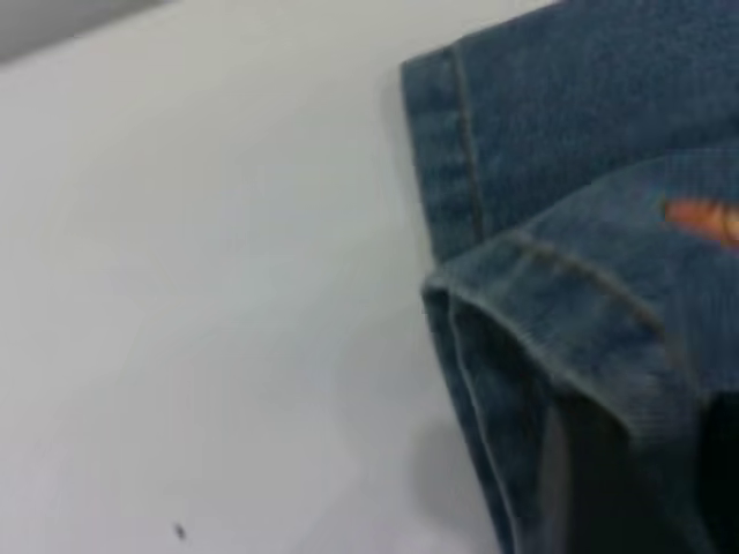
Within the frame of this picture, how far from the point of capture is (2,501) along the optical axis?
214 millimetres

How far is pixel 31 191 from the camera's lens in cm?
25.7

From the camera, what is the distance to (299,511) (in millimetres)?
179

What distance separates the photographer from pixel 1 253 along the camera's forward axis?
251 mm

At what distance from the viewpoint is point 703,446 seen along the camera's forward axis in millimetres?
113

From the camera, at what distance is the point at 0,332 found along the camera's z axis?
0.782 ft

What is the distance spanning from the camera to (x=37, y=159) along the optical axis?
261 millimetres

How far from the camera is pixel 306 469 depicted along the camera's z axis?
0.597 feet

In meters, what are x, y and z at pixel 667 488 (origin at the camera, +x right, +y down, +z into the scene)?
(0.051, 0.036, 0.124)

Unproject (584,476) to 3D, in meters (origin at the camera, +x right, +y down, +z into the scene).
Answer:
(0.028, 0.026, 0.097)

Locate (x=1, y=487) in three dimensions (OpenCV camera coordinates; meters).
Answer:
(-0.113, 0.061, 0.216)

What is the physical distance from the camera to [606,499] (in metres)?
0.09
